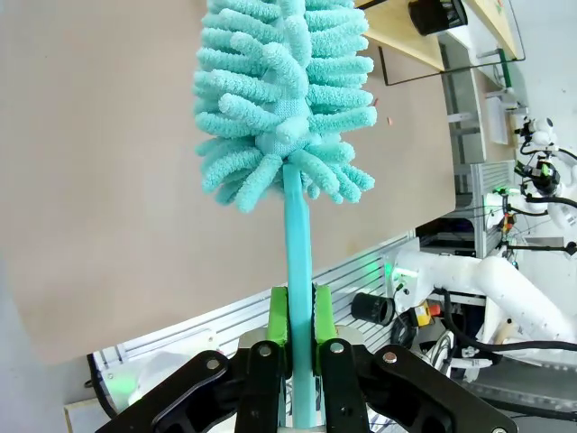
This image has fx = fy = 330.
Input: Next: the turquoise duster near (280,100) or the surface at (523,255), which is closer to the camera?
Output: the turquoise duster near (280,100)
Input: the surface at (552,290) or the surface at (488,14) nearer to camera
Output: the surface at (488,14)
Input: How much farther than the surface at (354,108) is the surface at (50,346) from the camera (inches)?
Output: 7.1 inches
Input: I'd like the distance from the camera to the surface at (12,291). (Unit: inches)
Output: 11.0 inches
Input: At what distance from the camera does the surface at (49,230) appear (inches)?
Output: 12.4 inches
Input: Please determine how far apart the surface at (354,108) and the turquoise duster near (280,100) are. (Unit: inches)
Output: 1.3 inches
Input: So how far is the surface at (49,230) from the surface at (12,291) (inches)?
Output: 3.6 inches
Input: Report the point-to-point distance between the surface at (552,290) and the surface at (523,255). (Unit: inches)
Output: 23.4 inches
